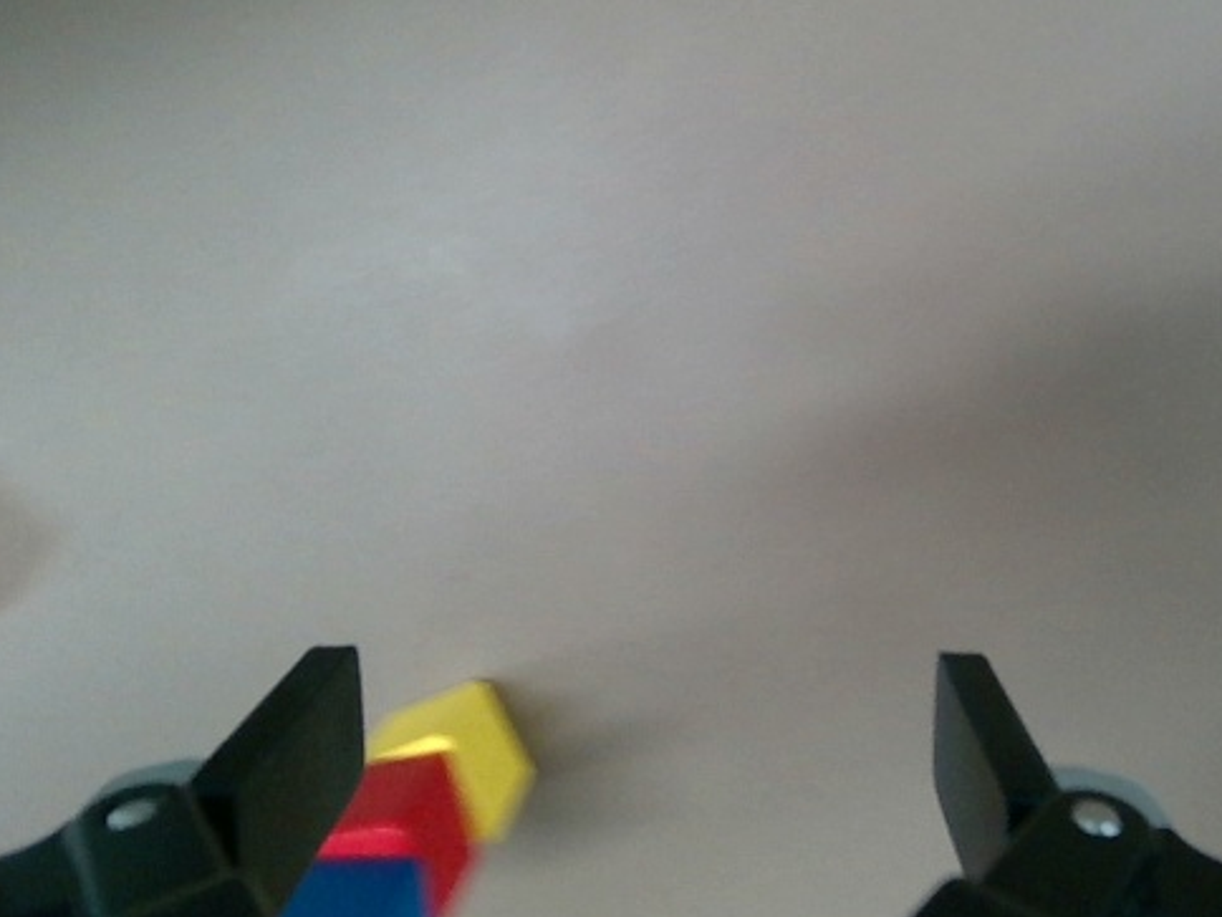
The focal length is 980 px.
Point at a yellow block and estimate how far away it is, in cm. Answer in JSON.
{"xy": [460, 723], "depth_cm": 40.9}
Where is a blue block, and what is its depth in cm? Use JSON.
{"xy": [354, 885], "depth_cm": 33.4}
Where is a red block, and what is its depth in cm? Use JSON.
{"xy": [405, 812], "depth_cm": 35.0}
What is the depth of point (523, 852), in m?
0.447
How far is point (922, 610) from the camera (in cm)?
41.6
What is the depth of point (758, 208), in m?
0.403
